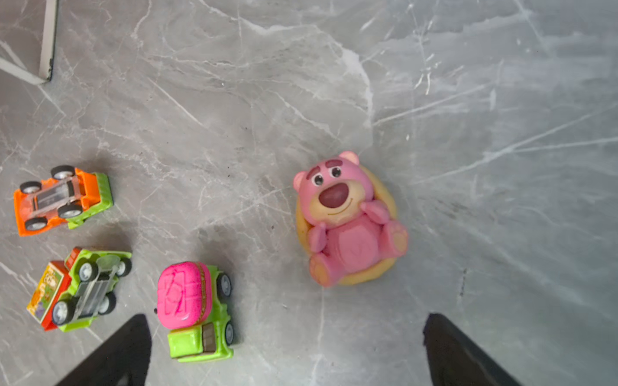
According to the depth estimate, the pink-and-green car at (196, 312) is 15 centimetres from the camera.
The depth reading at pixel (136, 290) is 19 centimetres.
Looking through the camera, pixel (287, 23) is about 20 centimetres away.
